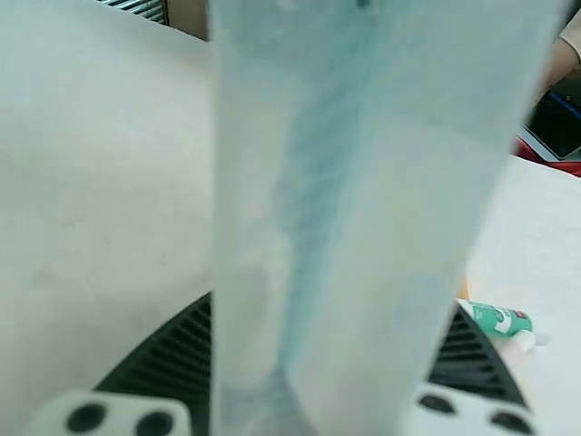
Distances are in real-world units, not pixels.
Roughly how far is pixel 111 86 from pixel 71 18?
144mm

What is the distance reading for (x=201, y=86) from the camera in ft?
1.341

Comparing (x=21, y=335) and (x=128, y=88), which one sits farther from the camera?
(x=128, y=88)

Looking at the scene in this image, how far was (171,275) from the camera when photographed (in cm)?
25.8

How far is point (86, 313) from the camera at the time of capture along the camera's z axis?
23.2cm

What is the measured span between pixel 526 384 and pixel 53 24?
538mm

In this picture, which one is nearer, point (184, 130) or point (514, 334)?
point (514, 334)

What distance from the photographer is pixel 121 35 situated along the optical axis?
0.446 metres

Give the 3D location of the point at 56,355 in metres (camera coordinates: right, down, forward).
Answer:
(-0.127, 0.072, 0.214)

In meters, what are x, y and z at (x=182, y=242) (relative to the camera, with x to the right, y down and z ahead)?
(-0.079, 0.016, 0.277)

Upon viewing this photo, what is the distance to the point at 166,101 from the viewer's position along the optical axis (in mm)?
381

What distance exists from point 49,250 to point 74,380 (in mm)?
88

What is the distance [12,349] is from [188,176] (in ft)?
0.527

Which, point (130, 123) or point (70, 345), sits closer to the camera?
point (70, 345)

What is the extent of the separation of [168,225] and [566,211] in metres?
0.353

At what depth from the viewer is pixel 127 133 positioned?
34.1 cm

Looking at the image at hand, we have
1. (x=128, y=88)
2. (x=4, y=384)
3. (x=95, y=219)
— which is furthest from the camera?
(x=128, y=88)

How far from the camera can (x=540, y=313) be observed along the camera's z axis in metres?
0.294

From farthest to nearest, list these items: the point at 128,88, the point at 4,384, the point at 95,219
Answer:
the point at 128,88, the point at 95,219, the point at 4,384

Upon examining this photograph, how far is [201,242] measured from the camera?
280 mm

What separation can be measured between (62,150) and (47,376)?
0.587 ft

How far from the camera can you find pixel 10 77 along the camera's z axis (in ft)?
1.186

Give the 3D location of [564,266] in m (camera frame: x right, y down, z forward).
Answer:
(0.214, 0.039, 0.332)
